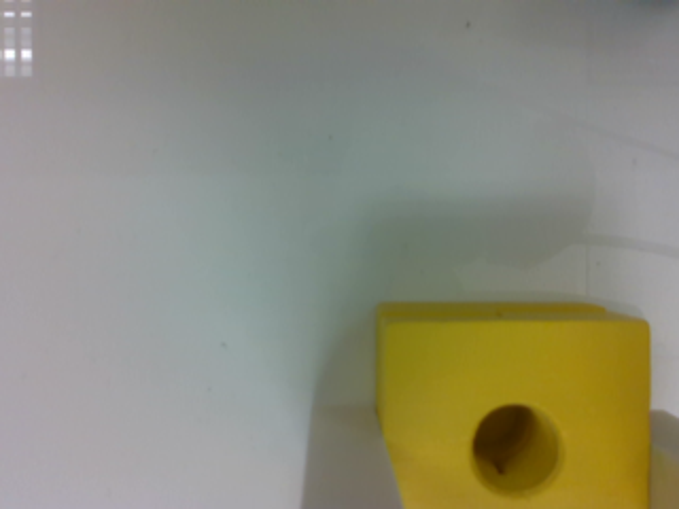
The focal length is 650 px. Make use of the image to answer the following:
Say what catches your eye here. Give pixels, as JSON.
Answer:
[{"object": "yellow block", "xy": [514, 408]}]

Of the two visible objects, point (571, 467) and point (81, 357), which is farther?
point (81, 357)

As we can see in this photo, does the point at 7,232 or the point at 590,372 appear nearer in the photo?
the point at 590,372

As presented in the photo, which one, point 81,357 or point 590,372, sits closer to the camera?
point 590,372

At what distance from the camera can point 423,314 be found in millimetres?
131

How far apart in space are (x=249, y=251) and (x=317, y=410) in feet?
0.131

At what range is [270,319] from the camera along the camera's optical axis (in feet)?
0.496

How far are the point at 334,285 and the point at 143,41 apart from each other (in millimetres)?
70

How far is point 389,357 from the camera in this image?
122mm

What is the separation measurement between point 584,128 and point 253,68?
0.077 m

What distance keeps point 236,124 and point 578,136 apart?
7.9 centimetres

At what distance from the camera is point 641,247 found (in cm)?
15.2

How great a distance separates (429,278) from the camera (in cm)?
15.2

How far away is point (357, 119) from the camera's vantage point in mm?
150

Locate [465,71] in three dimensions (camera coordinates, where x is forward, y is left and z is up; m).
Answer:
(0.150, -0.029, 0.042)

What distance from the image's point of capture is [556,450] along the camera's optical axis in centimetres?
12.5

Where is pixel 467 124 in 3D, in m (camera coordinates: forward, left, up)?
(0.150, -0.029, 0.030)

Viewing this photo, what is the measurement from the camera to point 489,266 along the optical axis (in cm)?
15.2
